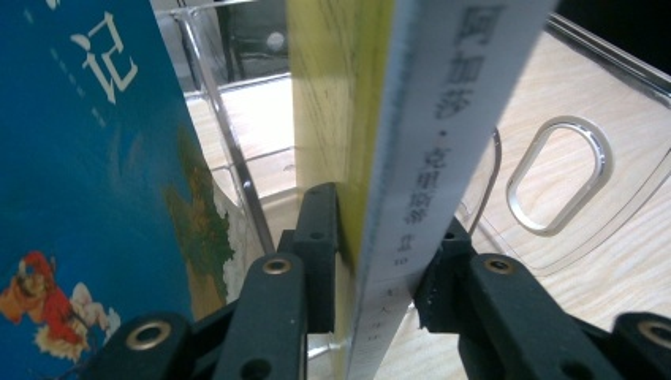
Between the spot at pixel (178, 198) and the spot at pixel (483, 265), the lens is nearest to the spot at pixel (483, 265).
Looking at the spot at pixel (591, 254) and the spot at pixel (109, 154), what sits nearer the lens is the spot at pixel (109, 154).
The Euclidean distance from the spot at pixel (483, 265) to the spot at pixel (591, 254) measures 244 mm.
